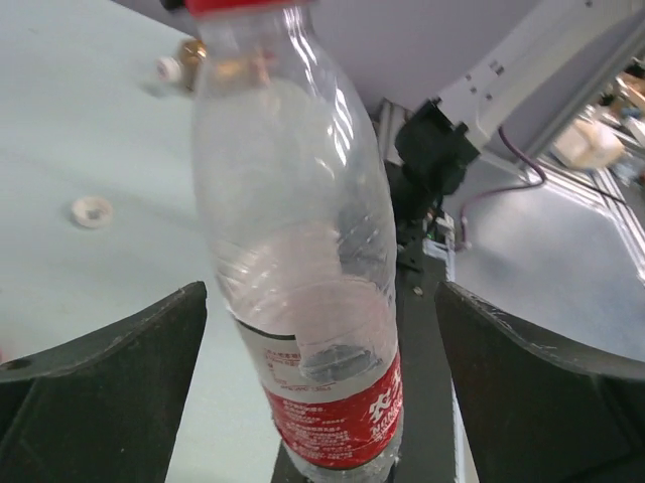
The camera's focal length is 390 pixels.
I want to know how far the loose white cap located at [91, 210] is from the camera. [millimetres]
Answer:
roughly 374 mm
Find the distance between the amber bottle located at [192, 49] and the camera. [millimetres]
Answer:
roughly 517 mm
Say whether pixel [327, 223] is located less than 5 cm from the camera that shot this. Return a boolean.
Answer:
false
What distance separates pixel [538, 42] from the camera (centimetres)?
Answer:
roughly 37.2 cm
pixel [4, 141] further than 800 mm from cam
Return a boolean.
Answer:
false
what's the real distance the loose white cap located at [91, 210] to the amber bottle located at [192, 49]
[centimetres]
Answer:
roughly 27.1 cm
